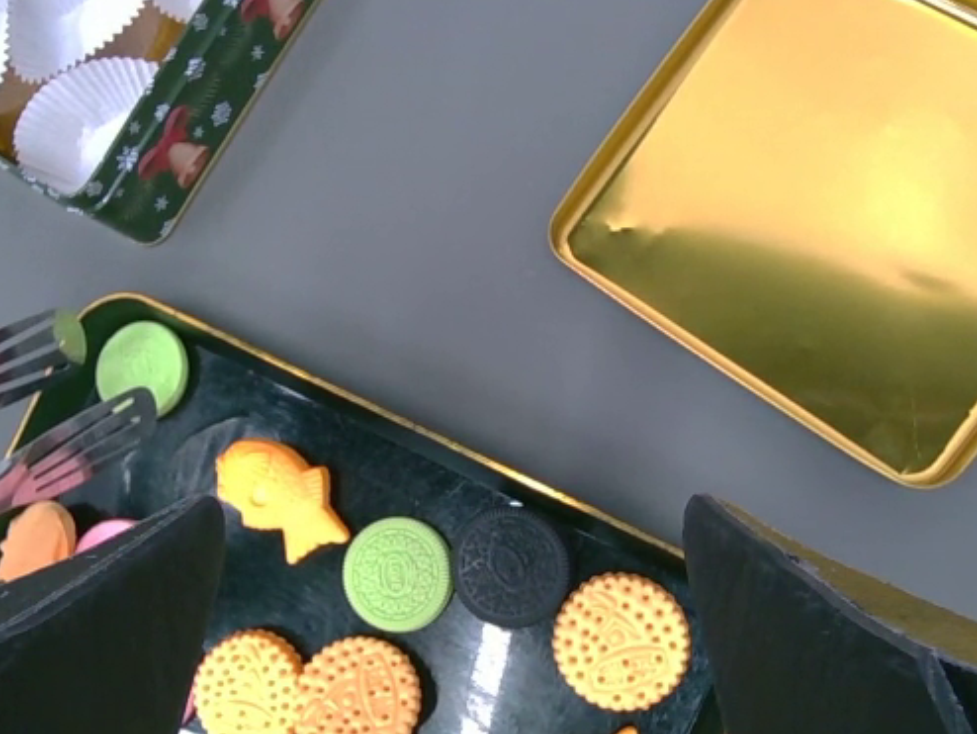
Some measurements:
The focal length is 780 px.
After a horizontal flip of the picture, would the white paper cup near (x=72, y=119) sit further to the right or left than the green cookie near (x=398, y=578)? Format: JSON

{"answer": "right"}

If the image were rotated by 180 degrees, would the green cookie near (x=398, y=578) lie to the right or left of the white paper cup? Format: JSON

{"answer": "left"}

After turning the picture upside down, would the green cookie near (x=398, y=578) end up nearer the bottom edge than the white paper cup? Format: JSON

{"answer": "no"}

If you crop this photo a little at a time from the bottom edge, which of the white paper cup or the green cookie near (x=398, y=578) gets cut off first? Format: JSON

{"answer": "the green cookie"}

